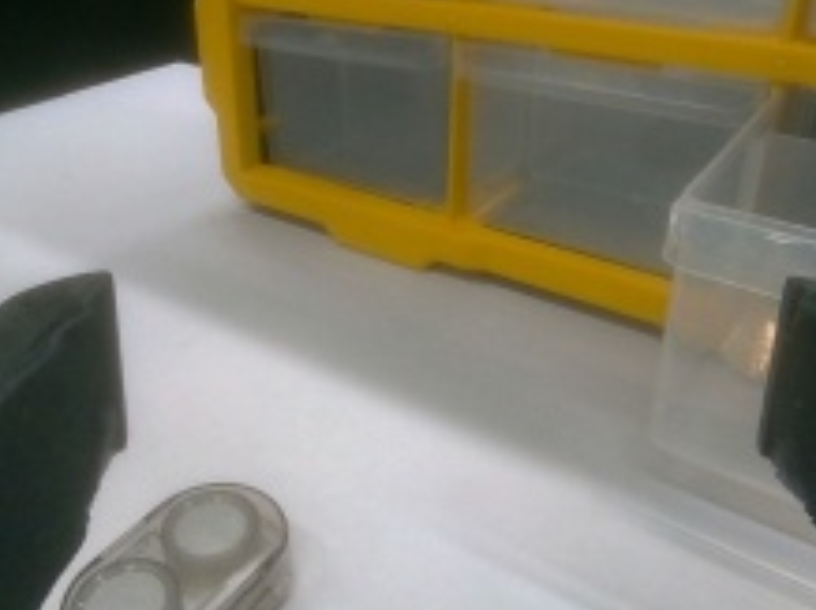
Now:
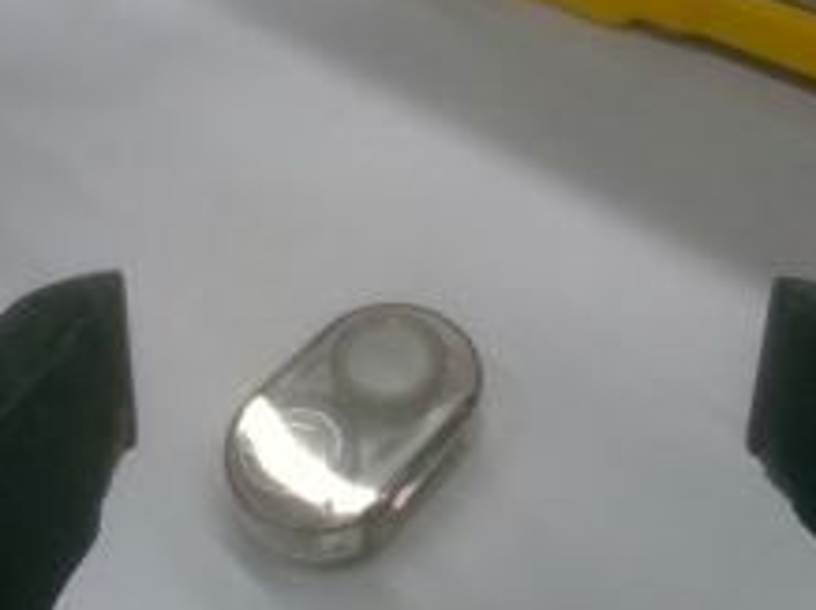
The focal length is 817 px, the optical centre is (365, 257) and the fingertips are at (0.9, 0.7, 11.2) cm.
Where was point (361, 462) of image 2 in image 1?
out of view
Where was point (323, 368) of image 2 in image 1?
[153, 539]
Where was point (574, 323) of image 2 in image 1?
[377, 495]
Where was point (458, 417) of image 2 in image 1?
[265, 565]
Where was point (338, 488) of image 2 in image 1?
out of view
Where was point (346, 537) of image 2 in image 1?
out of view
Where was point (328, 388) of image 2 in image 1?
[156, 554]
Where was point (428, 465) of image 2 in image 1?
out of view
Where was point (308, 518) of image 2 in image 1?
out of view
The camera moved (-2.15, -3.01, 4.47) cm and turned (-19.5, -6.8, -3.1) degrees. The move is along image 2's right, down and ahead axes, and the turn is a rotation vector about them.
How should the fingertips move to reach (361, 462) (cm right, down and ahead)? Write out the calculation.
Match in image 1: out of view, so can't triangulate
Depth by eye ~ 16.9 cm
Right of the camera = (x - centre x) * depth / focal length = (361 - 365) * 16.9 / 817 = -0.1 cm
Down from the camera = (y - centre y) * depth / focal length = (462 - 257) * 16.9 / 817 = 4.2 cm
From the fingertips = (right, down, depth) - fingertips = (-0.1, 4.2, 16.9) - (0.9, 0.7, 11.2) = (-1.0, 3.5, 5.7) cm
Between the fingers? no
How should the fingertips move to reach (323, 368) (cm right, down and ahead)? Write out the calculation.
Match in image 1: (153, 539)
Lens distortion: small
With the camera's turn undone = (153, 539) rotated by (19.5, 6.8, 3.1) degrees = (256, 239)
Shift in y = 239 - 368 = -129 px
Pixels from centre = 239 - 257 = -18 px
Depth = (focal length * move down - pixels from centre * move ahead) / shift = (817 * (-3.01) - (-18) * 4.47) / (-129) = (-2459.17 - (-80.46)) / (-129) = -2378.71 / (-129) = 18.4 cm
Right of the camera = (x - centre x) * depth / focal length = (323 - 365) * 18.4 / 817 = -0.9 cm
Down from the camera = (y - centre y) * depth / focal length = (368 - 257) * 18.4 / 817 = 2.5 cm
From the fingertips = (right, down, depth) - fingertips = (-0.9, 2.5, 18.4) - (0.9, 0.7, 11.2) = (-1.8, 1.8, 7.2) cm
Between the fingers? no
